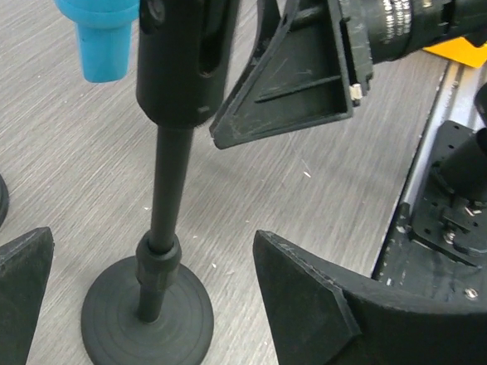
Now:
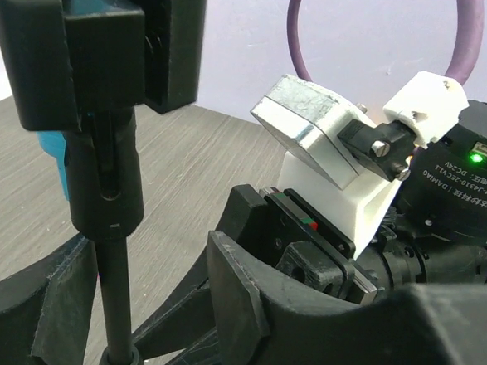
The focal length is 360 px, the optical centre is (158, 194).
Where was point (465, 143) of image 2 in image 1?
out of view
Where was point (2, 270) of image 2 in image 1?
[20, 139]
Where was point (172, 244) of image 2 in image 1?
hidden
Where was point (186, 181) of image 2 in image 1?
hidden
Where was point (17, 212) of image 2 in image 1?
[34, 81]
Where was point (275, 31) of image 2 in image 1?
out of view
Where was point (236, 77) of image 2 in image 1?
out of view
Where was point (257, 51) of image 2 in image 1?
out of view
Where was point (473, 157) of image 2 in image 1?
out of view
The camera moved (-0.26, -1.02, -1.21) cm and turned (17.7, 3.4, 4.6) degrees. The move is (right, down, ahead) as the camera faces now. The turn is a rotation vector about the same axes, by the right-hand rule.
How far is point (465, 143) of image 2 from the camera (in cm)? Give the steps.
Match in image 1: out of view, so can't triangulate
Depth ≈ 15.9 cm
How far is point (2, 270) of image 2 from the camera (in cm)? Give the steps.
Match in image 1: (20, 139)
Lens distortion: small
Corrected for the turn = (20, 139) rotated by (-17.7, -3.4, -4.6) degrees = (-6, 264)
Parallax in x = -6 - 2 = -8 px, too small to triangulate
Depth ≈ 39.4 cm
